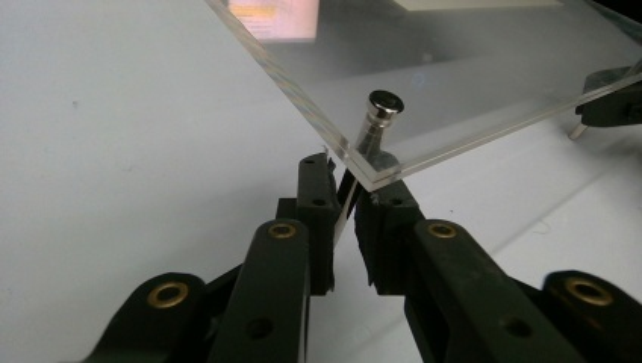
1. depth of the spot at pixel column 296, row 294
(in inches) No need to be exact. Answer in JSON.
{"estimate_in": 2}
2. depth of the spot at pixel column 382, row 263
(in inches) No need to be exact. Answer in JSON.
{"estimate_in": 3}
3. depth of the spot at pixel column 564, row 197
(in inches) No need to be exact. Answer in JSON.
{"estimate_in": 7}
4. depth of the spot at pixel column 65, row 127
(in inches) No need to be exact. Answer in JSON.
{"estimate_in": 5}
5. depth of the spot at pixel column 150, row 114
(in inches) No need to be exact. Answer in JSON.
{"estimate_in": 5}
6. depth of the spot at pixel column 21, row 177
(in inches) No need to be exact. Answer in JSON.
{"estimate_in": 4}
